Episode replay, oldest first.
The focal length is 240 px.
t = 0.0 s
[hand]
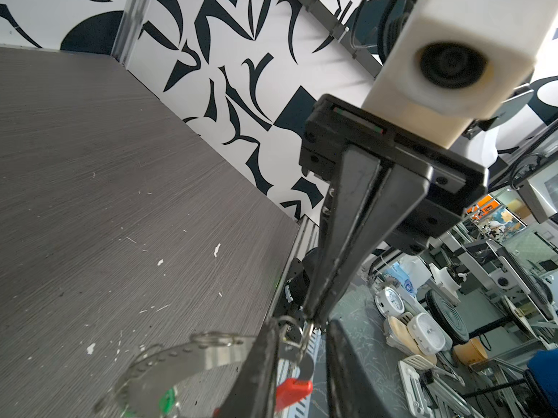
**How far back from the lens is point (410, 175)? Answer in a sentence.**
The camera's distance to point (410, 175) comes out to 11.1cm.

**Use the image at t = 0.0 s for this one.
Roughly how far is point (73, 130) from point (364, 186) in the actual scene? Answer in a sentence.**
In the real scene, point (73, 130) and point (364, 186) are separated by 58.4cm, point to point.

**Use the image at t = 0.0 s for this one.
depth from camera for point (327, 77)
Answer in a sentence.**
The scene depth at point (327, 77) is 63.1cm.

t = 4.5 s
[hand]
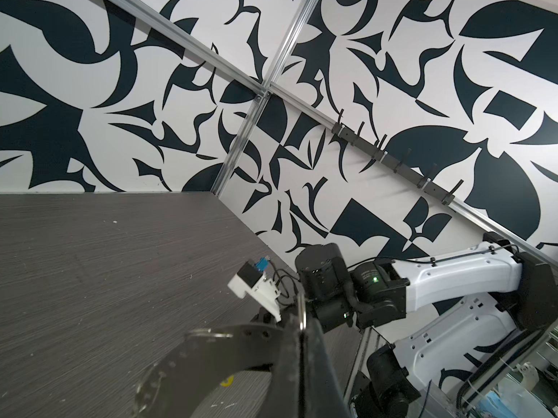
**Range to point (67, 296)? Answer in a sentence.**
The scene depth at point (67, 296) is 41.4cm.

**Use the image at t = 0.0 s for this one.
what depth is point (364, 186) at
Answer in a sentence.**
Point (364, 186) is at a depth of 11.3cm.

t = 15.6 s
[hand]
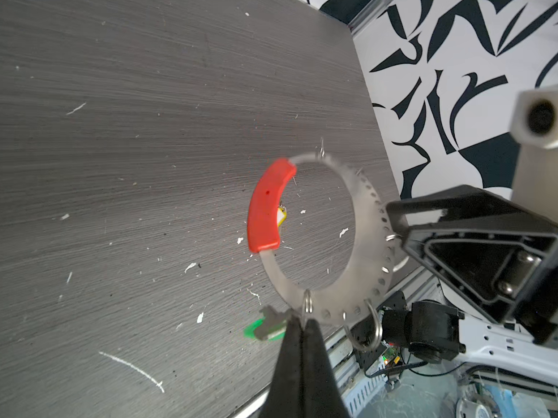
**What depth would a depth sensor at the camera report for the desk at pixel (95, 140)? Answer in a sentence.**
The desk at pixel (95, 140) lies at roughly 29.7cm from the camera.

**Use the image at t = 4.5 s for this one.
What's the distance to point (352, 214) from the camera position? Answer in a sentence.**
The camera is separated from point (352, 214) by 77.9cm.

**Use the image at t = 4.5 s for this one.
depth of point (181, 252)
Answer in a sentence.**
The scene depth at point (181, 252) is 62.0cm.

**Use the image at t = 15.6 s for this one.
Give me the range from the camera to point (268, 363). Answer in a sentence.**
The distance from the camera to point (268, 363) is 35.5cm.

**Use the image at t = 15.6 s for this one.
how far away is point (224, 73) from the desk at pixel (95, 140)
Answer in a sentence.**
The real-world distance between the desk at pixel (95, 140) and point (224, 73) is approximately 22.1cm.

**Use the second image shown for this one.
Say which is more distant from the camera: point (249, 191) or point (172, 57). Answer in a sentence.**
Seen from the camera, of point (249, 191) and point (172, 57) the further one is point (249, 191).

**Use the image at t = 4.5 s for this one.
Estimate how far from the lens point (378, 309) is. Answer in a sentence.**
The image puts point (378, 309) at a depth of 33.3cm.

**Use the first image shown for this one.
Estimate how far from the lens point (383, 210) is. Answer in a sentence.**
The camera sees point (383, 210) at a depth of 10.9cm.

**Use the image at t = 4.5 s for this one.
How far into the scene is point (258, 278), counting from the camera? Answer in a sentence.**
The z-distance from the camera to point (258, 278) is 36.7cm.

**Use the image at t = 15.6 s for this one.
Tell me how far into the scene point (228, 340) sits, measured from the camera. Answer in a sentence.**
The image puts point (228, 340) at a depth of 33.2cm.

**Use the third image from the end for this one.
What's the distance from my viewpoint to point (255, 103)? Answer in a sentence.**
Looking through the camera, point (255, 103) is about 71.9cm away.

